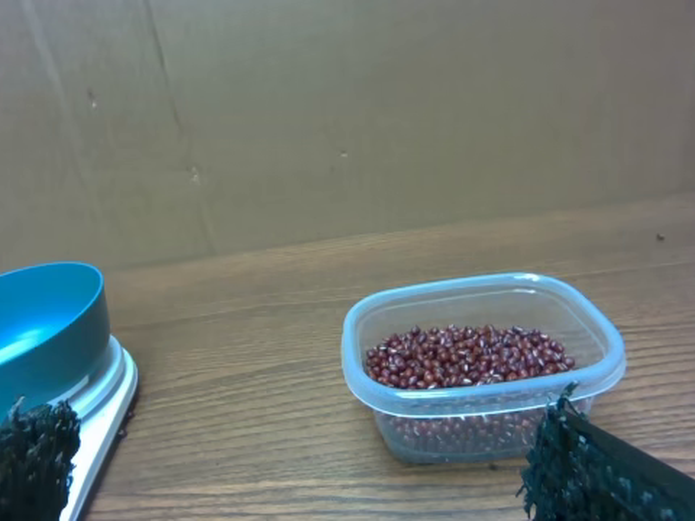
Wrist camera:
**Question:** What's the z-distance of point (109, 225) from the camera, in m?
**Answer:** Its depth is about 0.606 m.

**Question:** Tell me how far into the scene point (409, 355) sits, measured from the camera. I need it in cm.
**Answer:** I'd say 32.7 cm.

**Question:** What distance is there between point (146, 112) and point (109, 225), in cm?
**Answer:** ~16.5 cm

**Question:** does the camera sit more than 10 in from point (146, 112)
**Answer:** Yes

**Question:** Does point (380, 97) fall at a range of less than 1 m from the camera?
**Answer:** Yes

